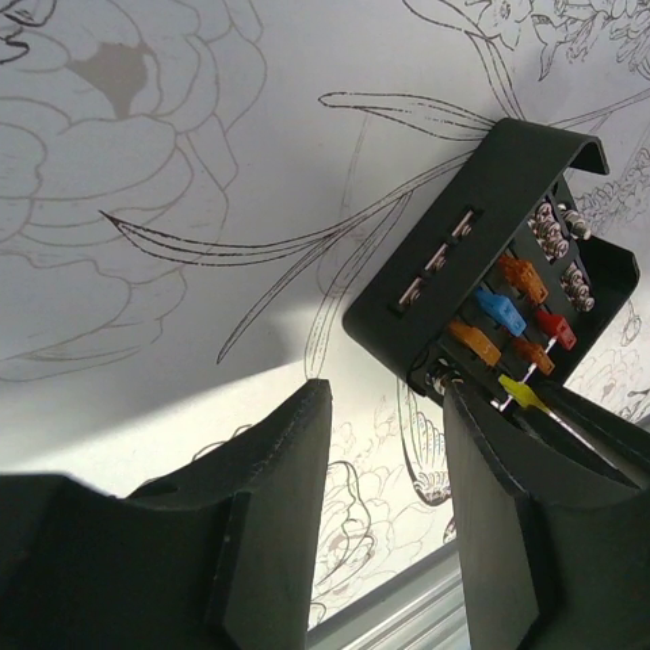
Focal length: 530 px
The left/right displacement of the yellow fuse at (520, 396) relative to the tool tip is 4.9 cm right.
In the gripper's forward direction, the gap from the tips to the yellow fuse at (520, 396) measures 1.3 cm.
